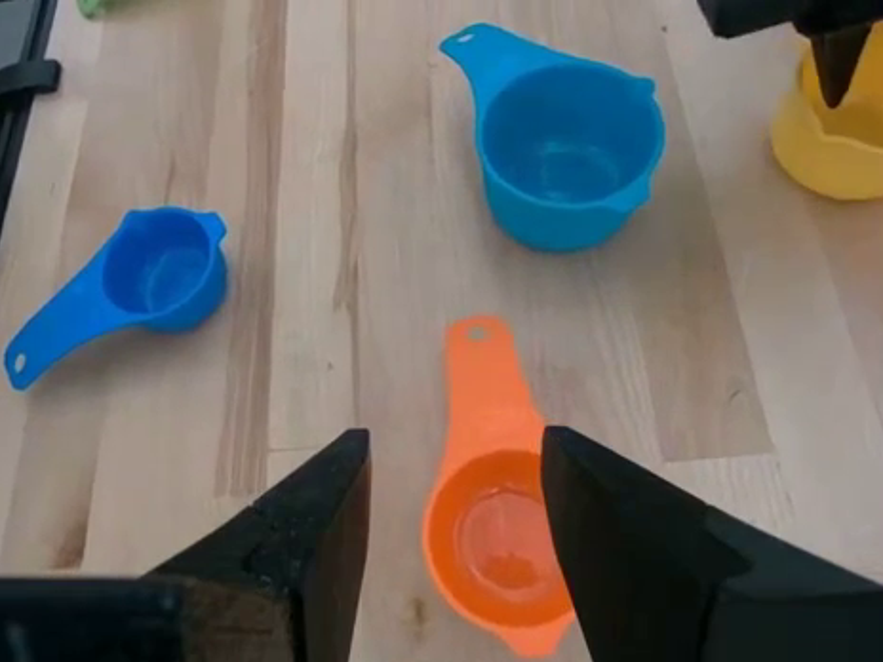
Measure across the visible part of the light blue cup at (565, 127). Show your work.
True span ≈ 9.9 cm
Edges: (541, 46), (600, 241)
Apparent span = √((600 - 541)² + (241 - 46)²) = 204 px
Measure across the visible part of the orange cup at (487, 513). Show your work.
True span ≈ 13.7 cm
Edges: (457, 321), (509, 645)
Apparent span = √((509 - 457)² + (645 - 321)²) = 328 px
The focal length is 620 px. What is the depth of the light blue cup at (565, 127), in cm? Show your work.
Distance from the camera = focal length × true span / apparent span = 620 × 9.9 / 204 = 30.1 cm
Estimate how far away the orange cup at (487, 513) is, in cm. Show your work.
Distance from the camera = focal length × true span / apparent span = 620 × 13.7 / 328 = 25.9 cm
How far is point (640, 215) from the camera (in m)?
0.320
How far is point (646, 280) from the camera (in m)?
0.307
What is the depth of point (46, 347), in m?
0.317
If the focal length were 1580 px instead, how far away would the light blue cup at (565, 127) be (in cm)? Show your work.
Distance from the camera = focal length × true span / apparent span = 1580 × 9.9 / 204 = 76.7 cm
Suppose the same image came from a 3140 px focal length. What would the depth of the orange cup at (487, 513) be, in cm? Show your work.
Distance from the camera = focal length × true span / apparent span = 3140 × 13.7 / 328 = 131.2 cm
